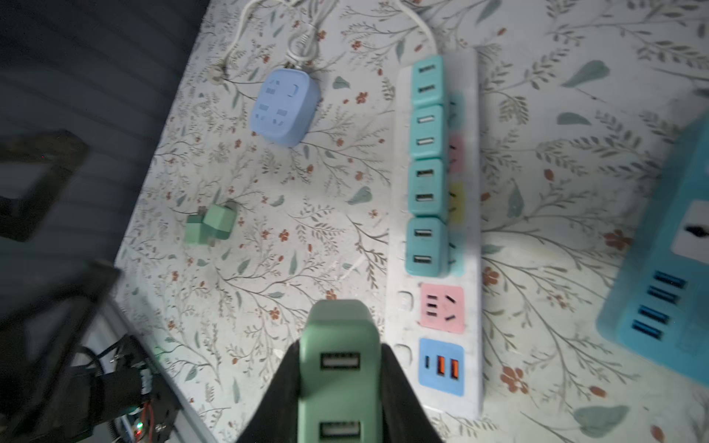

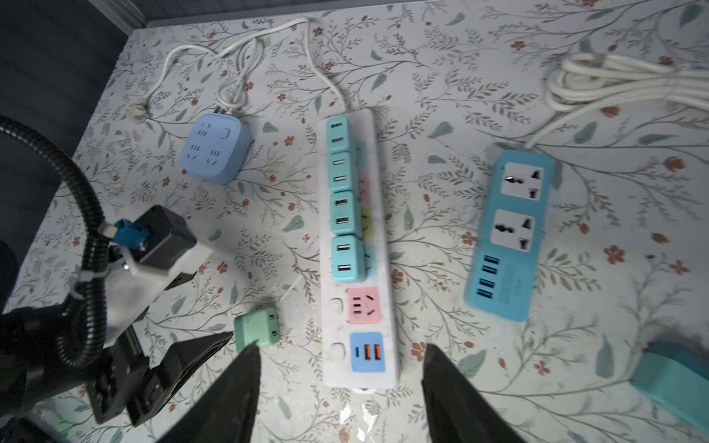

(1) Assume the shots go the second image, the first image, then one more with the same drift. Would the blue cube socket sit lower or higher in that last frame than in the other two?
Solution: higher
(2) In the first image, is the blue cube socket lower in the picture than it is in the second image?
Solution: no
